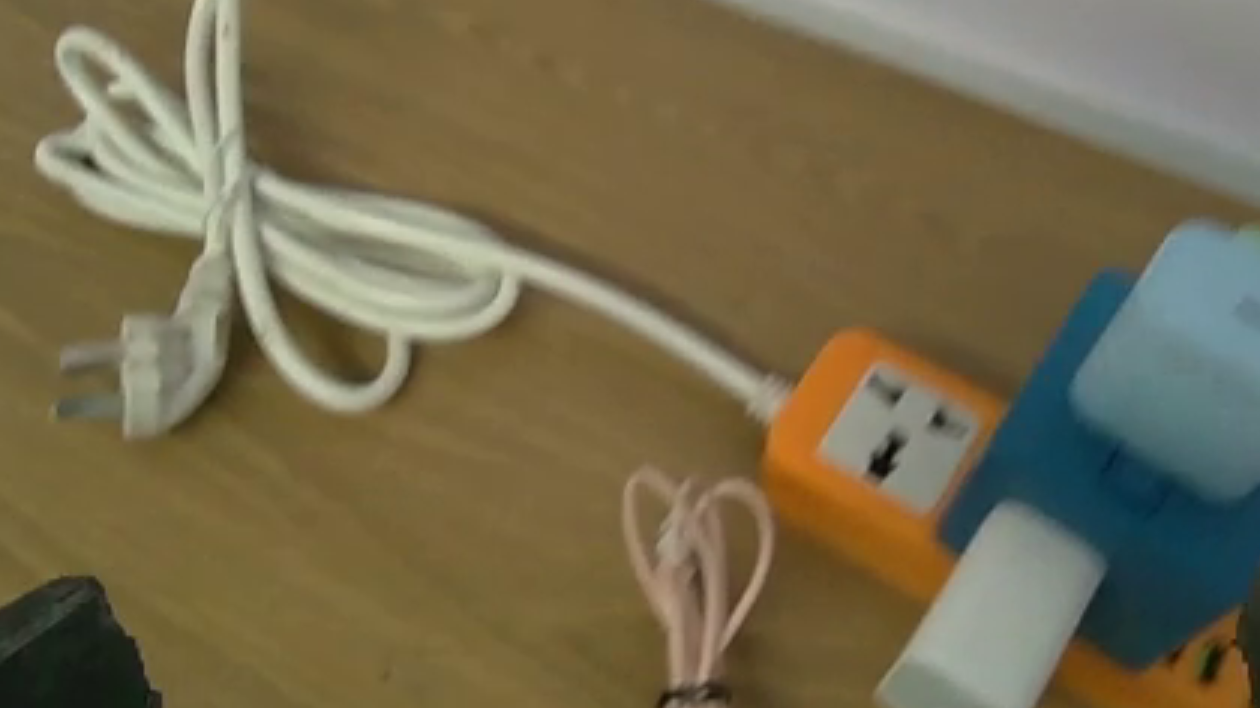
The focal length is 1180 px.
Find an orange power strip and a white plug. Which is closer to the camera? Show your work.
Orange power strip: pixel (880, 436), depth: about 31.3 cm
White plug: pixel (997, 637), depth: about 23.9 cm
Depths: 23.9 < 31.3
Closer to the camera: white plug
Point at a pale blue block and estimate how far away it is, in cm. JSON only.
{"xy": [1225, 346], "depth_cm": 20.8}
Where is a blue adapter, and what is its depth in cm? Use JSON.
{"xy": [1090, 487], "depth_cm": 24.4}
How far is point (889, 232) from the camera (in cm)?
39.4
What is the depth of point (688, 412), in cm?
35.3
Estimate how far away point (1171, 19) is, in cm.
38.8
